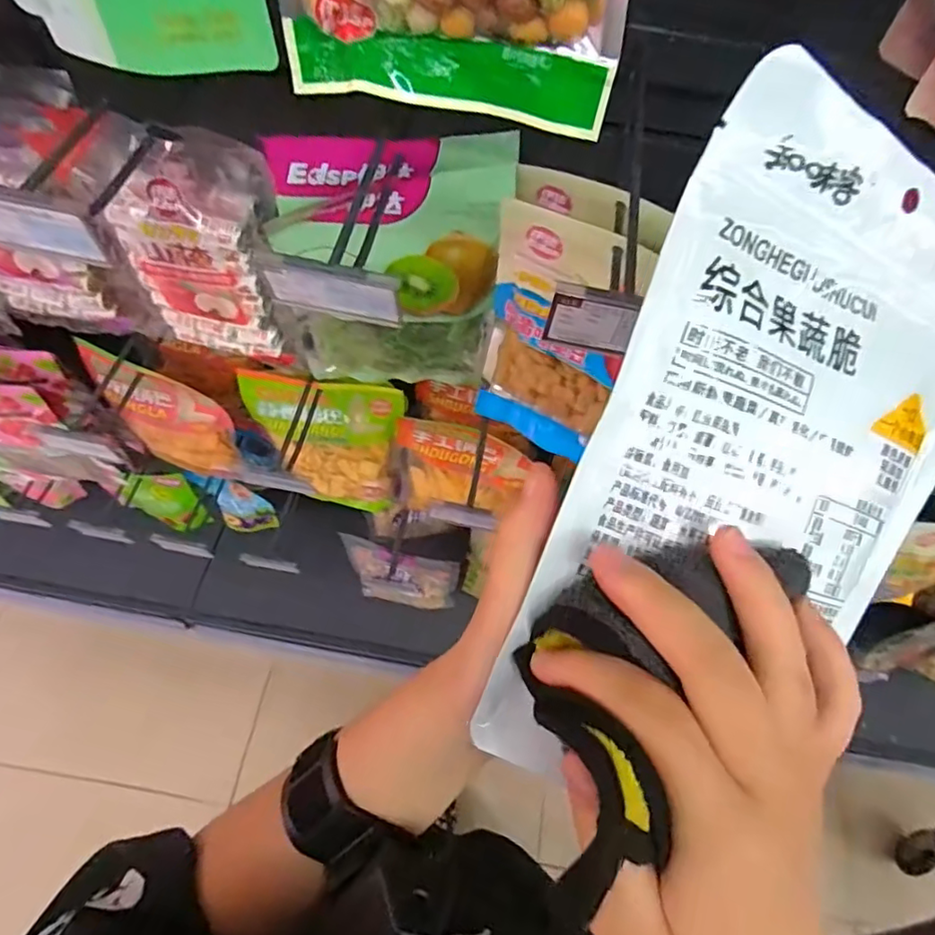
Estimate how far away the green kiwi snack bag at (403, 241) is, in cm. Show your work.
Edges: (262, 153), (519, 153)
Actual span ≈ 21.8 cm
Apparent span = 519 - 262 = 257 px
Focal length ≈ 600 px
Distance = focal length × actual span / apparent span = 600 × 21.8 / 257 = 50.9 cm
